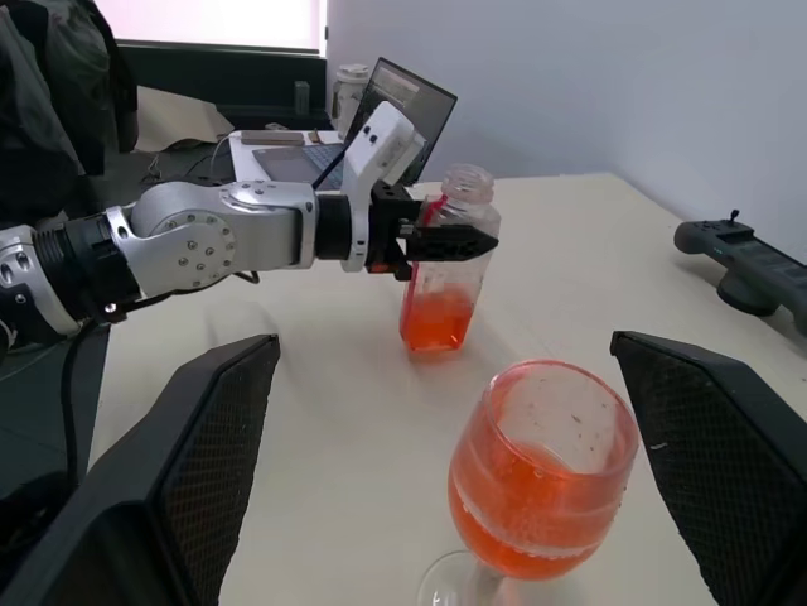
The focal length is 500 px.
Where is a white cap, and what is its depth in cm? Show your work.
Pixel: (354, 75)
Endpoints: (337, 73), (368, 73)
Apparent size = 368 − 337 = 31 px
True size ≈ 7.5 cm
Distance from the camera = focal length × true size / apparent size = 500 × 7.5 / 31 = 121.0 cm
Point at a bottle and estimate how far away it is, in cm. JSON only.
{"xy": [444, 291], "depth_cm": 39.8}
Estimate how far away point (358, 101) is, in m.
1.176
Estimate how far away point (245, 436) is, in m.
0.082
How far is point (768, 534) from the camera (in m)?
0.062
